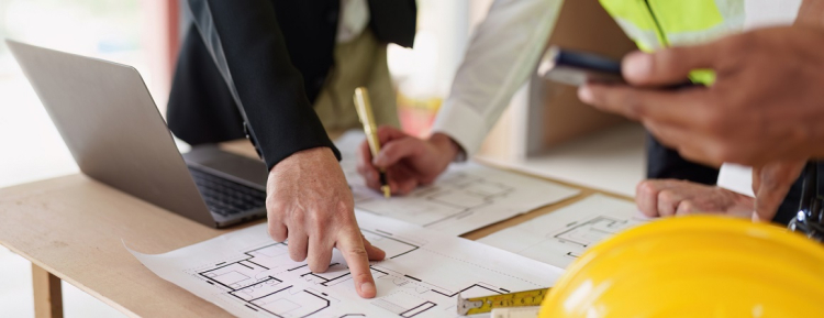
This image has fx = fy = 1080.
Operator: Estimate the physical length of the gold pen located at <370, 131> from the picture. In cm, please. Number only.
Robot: 13
